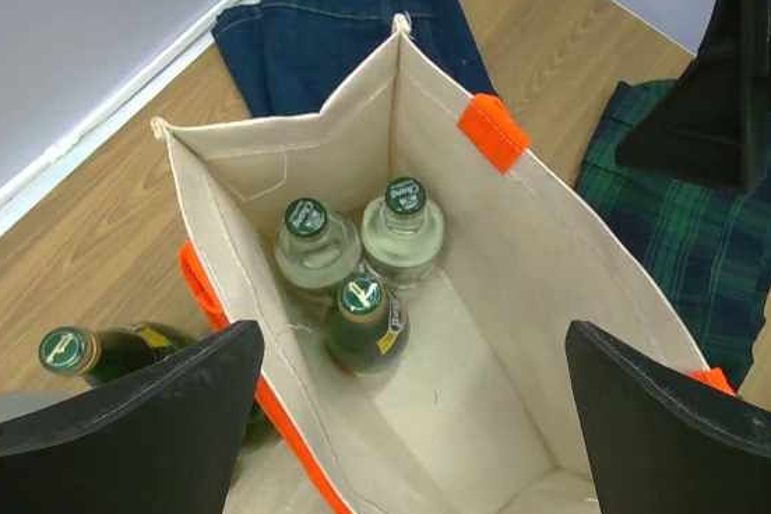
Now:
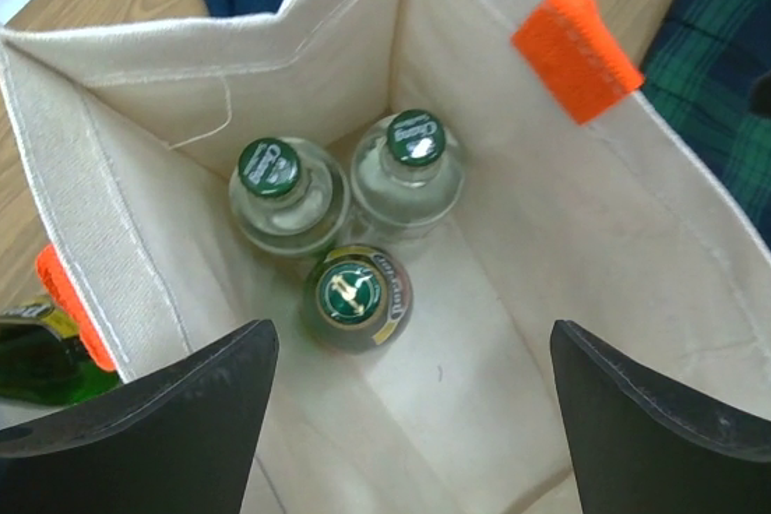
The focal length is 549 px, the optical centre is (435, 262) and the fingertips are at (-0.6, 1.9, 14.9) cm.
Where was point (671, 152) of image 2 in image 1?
[553, 184]
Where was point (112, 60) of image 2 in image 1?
[224, 143]
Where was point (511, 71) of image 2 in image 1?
[460, 145]
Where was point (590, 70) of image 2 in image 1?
[501, 138]
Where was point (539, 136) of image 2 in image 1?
[484, 188]
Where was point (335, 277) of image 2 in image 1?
[350, 283]
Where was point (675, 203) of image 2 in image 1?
[566, 218]
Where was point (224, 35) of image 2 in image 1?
[289, 126]
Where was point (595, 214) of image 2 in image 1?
[530, 240]
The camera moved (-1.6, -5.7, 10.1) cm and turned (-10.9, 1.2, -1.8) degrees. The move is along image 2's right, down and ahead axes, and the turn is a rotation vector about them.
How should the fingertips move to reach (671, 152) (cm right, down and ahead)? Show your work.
Same point in image 1: (553, 184)
Lens distortion: small
Without the rotation = (553, 184) rotated by (10.9, -1.2, 1.8) degrees = (550, 78)
Disparity in x = 550 - 671 = -121 px
Pixels from centre = 550 - 435 = 115 px
Depth = (focal length · move right - pixels from centre · move ahead) / disparity = (549 · (-1.6) - 115 · 10.1) / (-121) = (-878.4 - 1161.5) / (-121) = -2039.9 / (-121) = 16.9 cm
Right of the camera = (x - centre x) · depth / focal length = (671 - 435) · 16.9 / 549 = 7.3 cm
Down from the camera = (y - centre y) · depth / focal length = (152 - 262) · 16.9 / 549 = -3.4 cm
From the fingertips = (right, down, depth) - fingertips = (7.3, -3.4, 16.9) - (-0.6, 1.9, 14.9) = (7.9, -5.3, 2.0) cm
Between the fingers? no
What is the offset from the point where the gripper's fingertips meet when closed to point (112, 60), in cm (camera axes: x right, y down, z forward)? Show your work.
Same point in image 1: (224, 143)
Lens distortion: small
Without the rotation = (224, 143) rotated by (10.9, -1.2, 1.8) degrees = (202, 18)
Disparity in x = 202 - 112 = 90 px
Pixels from centre = 202 - 435 = -233 px
Depth = (focal length · move right - pixels from centre · move ahead) / disparity = (549 · (-1.6) - (-233) · 10.1) / 90 = (-878.4 - (-2353.3)) / 90 = 1474.9 / 90 = 16.4 cm
Right of the camera ≈ -9.8 cm
Down from the camera ≈ -6.1 cm
From the fingertips = (right, down, depth) - fingertips = (-9.8, -6.1, 16.4) - (-0.6, 1.9, 14.9) = (-9.2, -8.0, 1.5) cm
Between the fingers? no
